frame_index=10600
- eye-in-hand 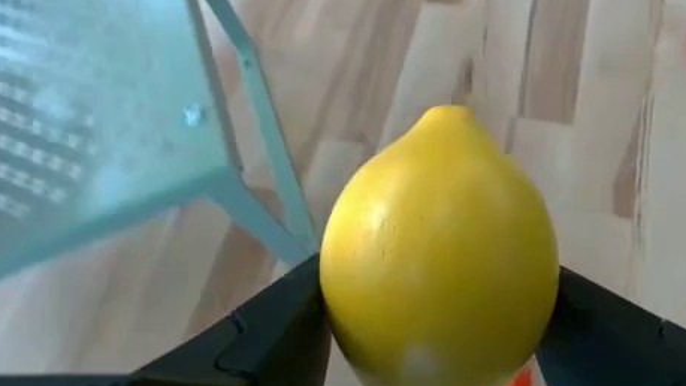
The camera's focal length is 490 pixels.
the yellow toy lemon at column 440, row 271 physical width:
4 cm
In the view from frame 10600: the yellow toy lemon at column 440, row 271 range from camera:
8 cm
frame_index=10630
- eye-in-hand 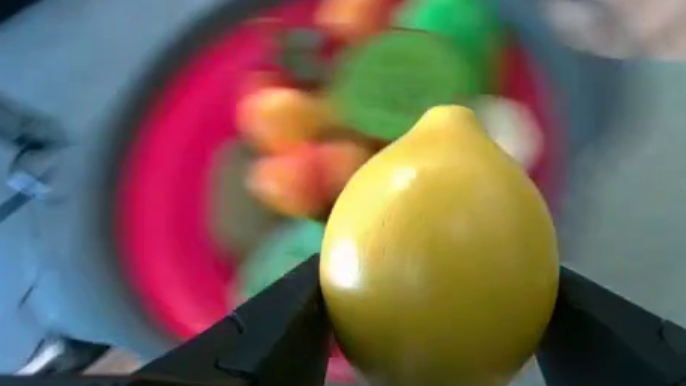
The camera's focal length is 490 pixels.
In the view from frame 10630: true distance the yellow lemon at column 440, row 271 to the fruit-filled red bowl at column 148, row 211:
17 cm
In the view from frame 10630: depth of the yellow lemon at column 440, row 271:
8 cm
